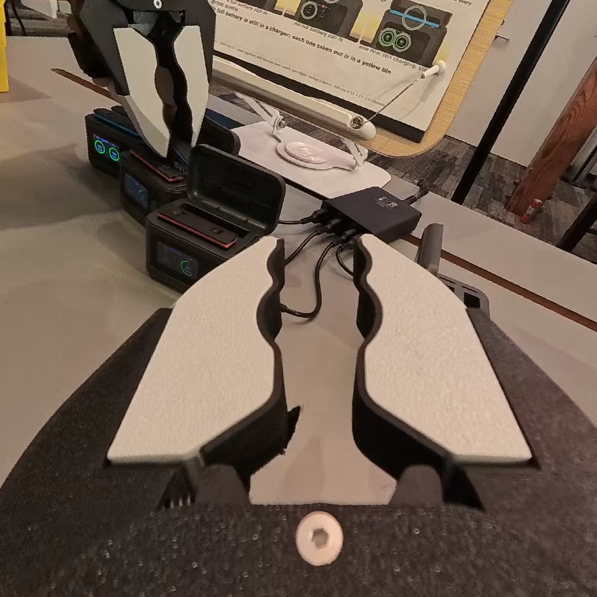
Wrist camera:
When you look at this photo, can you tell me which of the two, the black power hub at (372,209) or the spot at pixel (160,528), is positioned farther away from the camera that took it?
Farther: the black power hub at (372,209)
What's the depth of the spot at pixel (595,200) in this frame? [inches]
Somewhere near 62.0 in.
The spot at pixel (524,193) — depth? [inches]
I'd say 91.8 in.
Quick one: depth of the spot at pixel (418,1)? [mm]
331 mm.
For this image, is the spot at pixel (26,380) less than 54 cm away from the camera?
Yes
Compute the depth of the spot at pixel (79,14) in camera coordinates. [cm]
Around 22.7 cm.
